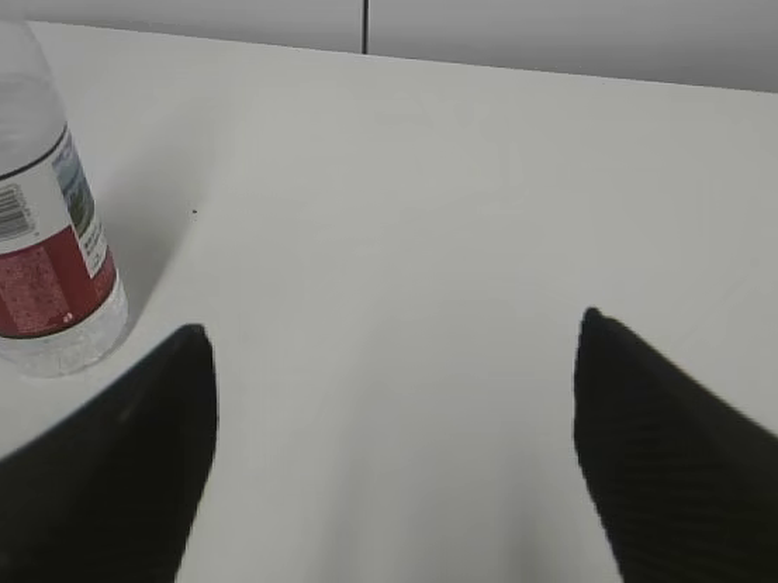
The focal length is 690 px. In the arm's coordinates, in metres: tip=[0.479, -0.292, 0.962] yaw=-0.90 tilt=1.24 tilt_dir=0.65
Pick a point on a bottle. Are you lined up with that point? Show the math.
Bottle: at (31, 265)
Going straight down, the gripper lands: below the picture
Offset right in the picture ~ -0.138 m
Offset up in the picture ~ 0.126 m
Picture right, in the arm's axes = (cos(yaw), sin(yaw)) = (cos(-0.90), sin(-0.90)) = (0.622, -0.783)
Picture up, in the arm's axes = (-sin(yaw), cos(yaw)) = (0.783, 0.622)
Move = offset right * picture right + offset up * picture up = -0.138 * (0.622, -0.783) + 0.126 * (0.783, 0.622) = (0.013, 0.186) m
New position = tip + move = (0.479, -0.292) + (0.013, 0.186) = (0.492, -0.106) m
Distance to move = sqrt(0.013**2 + 0.186**2) = 0.186 m
Lined up (within 0.02 m)? 0.186 >= 0.02, so no
